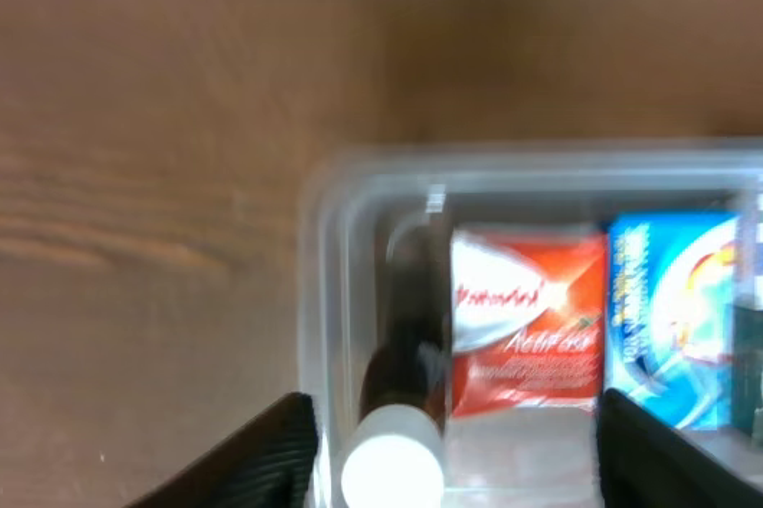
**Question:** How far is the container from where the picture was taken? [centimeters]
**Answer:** 24.5cm

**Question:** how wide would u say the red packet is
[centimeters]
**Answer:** 6.7cm

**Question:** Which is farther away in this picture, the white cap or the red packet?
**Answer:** the red packet

